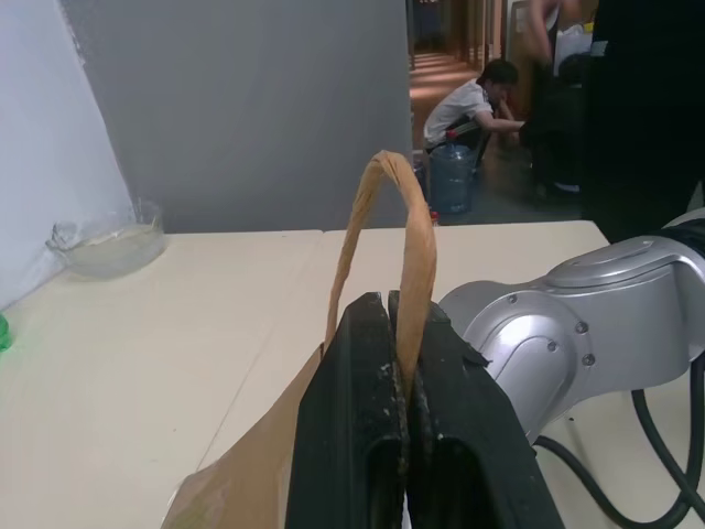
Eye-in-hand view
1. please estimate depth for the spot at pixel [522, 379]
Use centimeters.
It's 16.9 cm away.
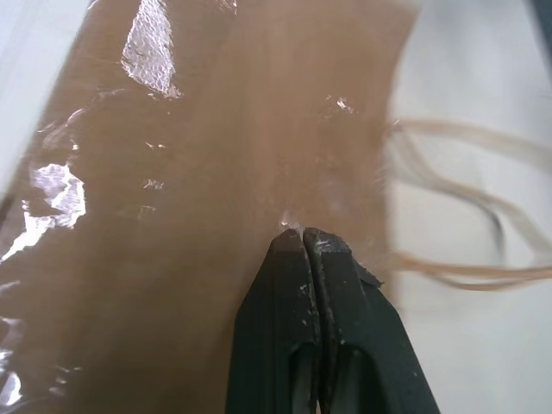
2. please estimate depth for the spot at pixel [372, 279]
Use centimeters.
It's 6.3 cm away.
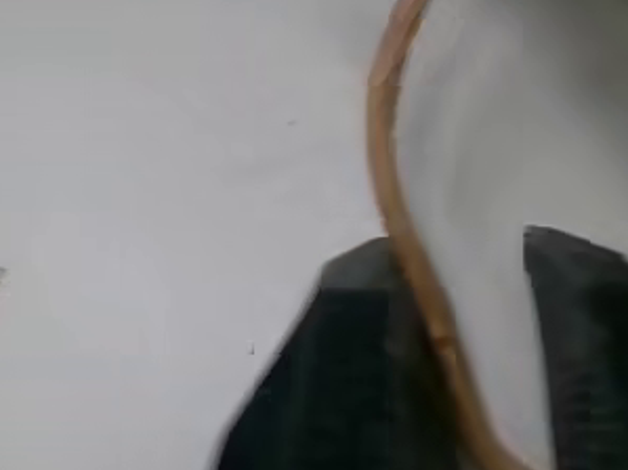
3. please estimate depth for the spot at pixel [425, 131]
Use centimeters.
It's 11.2 cm away.
